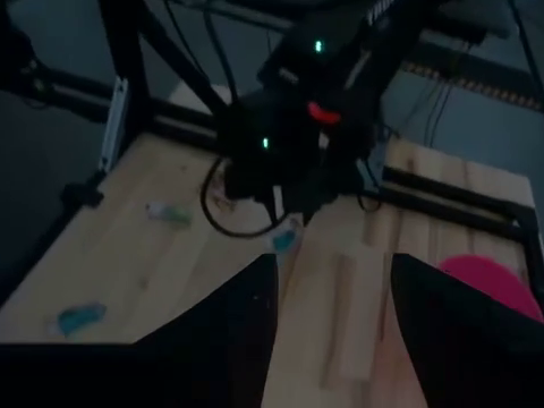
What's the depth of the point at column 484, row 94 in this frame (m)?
Looks like 2.447 metres.
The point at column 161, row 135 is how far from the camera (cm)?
It's 68.6 centimetres away.
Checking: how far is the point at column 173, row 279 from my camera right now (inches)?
Roughly 20.6 inches.
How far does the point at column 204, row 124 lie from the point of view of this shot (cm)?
Estimated at 69.2 centimetres.
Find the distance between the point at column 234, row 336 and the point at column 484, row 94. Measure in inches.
115.1 inches
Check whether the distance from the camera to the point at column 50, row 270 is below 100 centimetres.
yes
